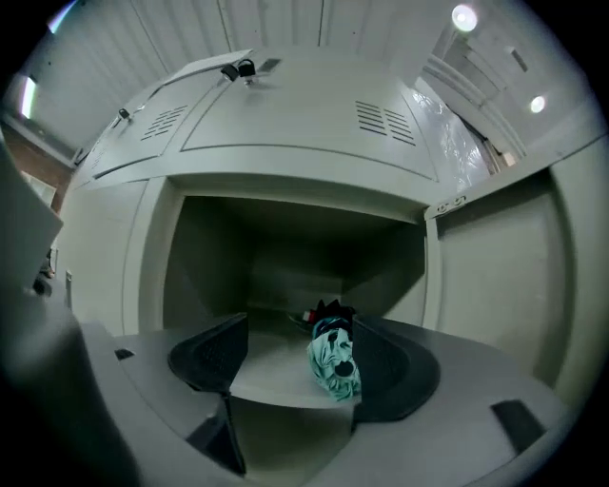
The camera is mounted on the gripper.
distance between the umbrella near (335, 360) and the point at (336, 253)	14.4 inches
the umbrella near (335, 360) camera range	5.1 inches
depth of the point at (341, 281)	18.2 inches
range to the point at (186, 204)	5.1 inches
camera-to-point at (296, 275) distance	18.0 inches
